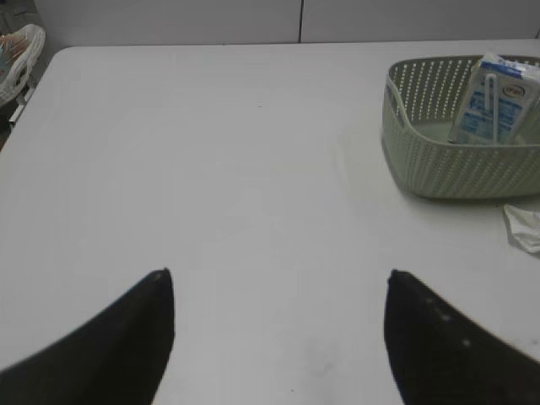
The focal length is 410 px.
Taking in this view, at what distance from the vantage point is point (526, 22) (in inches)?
27.61

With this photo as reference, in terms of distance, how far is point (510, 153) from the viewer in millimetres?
407

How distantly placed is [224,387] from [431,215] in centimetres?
27.8

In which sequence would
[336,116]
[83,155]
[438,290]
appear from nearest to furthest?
[438,290] → [83,155] → [336,116]

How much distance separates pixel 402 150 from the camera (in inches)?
17.46

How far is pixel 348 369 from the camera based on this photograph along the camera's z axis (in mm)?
344

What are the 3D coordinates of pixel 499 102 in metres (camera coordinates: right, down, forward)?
(0.242, -0.094, 0.446)

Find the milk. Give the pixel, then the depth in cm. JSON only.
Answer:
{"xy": [494, 99], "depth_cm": 44.8}

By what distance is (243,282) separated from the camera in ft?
1.295

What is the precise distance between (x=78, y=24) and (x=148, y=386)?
693 millimetres

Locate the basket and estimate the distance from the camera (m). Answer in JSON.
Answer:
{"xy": [447, 164], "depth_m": 0.425}

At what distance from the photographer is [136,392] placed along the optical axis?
0.093 meters

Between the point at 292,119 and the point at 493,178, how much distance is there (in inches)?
10.00

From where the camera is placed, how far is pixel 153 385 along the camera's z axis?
0.104m

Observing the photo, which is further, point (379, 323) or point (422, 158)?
point (422, 158)

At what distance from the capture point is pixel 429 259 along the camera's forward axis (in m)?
0.417

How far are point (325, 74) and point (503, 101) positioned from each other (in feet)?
0.880

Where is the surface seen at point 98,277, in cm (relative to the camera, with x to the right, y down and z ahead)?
(-16.5, 8.2, 39.4)

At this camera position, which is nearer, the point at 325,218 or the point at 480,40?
the point at 325,218
